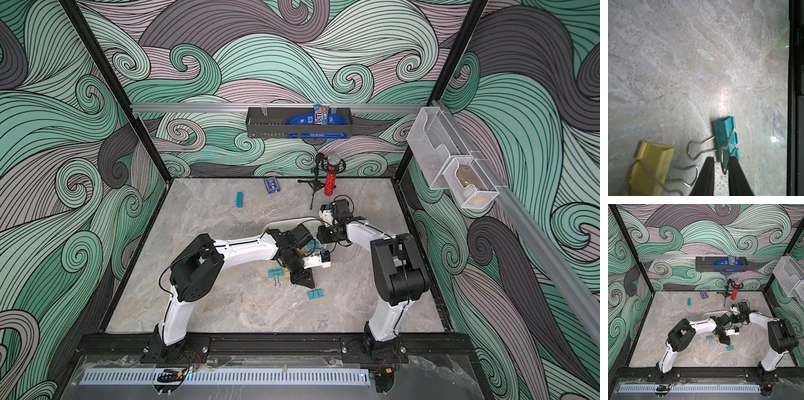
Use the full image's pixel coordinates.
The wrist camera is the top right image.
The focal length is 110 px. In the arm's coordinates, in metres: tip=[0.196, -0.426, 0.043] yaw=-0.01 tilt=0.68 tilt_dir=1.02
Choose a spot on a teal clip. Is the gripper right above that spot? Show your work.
Teal clip: pixel (726, 135)
Where the gripper would land: (709, 149)
Error right in the picture ≈ 0.013 m
Error up in the picture ≈ 0.017 m
Picture right, in the arm's axes = (cos(yaw), sin(yaw)) = (cos(-0.01), sin(-0.01)) = (1.000, -0.010)
Picture up, in the arm's axes = (-sin(yaw), cos(yaw)) = (0.010, 1.000)
Move = error right * picture right + error up * picture up = 0.013 * (1.000, -0.010) + 0.017 * (0.010, 1.000) = (0.013, 0.017) m
Goal = tip + move = (0.196, -0.426) + (0.013, 0.017) = (0.209, -0.409) m
Length of the move = sqrt(0.013^2 + 0.017^2) = 0.021 m
Lined up (within 0.02 m)? 0.021 >= 0.02, so no
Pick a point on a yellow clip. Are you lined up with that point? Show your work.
Yellow clip: pixel (651, 166)
Where the gripper would land: (709, 149)
Error right in the picture ≈ -0.055 m
Error up in the picture ≈ -0.002 m
Picture right, in the arm's axes = (cos(yaw), sin(yaw)) = (cos(-0.01), sin(-0.01)) = (1.000, -0.010)
Picture up, in the arm's axes = (-sin(yaw), cos(yaw)) = (0.010, 1.000)
Move = error right * picture right + error up * picture up = -0.055 * (1.000, -0.010) + (-0.002) * (0.010, 1.000) = (-0.055, -0.001) m
Goal = tip + move = (0.196, -0.426) + (-0.055, -0.001) = (0.141, -0.427) m
Length of the move = sqrt((-0.055)^2 + (-0.001)^2) = 0.055 m
Lined up (within 0.02 m)? 0.055 >= 0.02, so no
